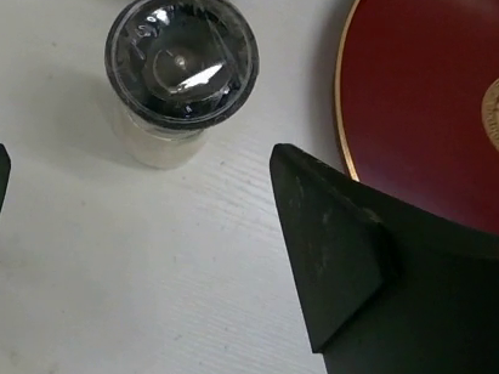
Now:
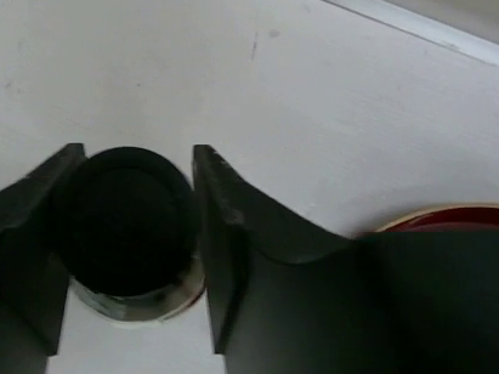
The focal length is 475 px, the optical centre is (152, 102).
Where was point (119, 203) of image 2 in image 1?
moved
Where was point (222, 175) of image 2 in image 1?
on the gripper
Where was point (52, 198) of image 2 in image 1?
on the gripper
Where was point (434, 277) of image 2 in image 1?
on the gripper
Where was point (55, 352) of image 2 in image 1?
on the gripper
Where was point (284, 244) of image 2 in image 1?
on the gripper
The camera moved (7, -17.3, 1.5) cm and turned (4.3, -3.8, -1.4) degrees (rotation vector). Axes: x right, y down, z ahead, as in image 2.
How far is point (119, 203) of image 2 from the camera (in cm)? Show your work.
Same point in image 1: it moved, so can't triangulate
Depth: about 10.7 cm
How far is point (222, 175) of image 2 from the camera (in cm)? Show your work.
Same point in image 1: it moves with the camera, so can't triangulate
Depth: about 11.2 cm
